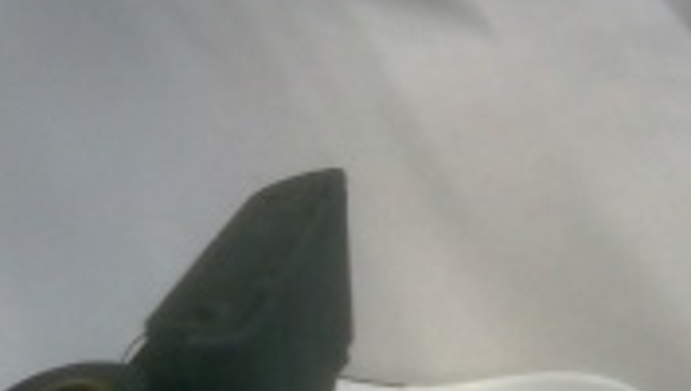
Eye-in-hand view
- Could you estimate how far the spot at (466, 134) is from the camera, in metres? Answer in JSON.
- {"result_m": 0.240}
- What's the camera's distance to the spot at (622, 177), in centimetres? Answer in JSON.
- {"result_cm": 22.9}
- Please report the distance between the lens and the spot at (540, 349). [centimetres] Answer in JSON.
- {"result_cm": 21.2}
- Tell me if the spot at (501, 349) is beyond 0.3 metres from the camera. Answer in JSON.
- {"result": false}
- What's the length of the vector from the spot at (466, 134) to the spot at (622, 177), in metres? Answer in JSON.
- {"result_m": 0.046}
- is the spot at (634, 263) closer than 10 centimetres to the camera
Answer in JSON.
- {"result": false}
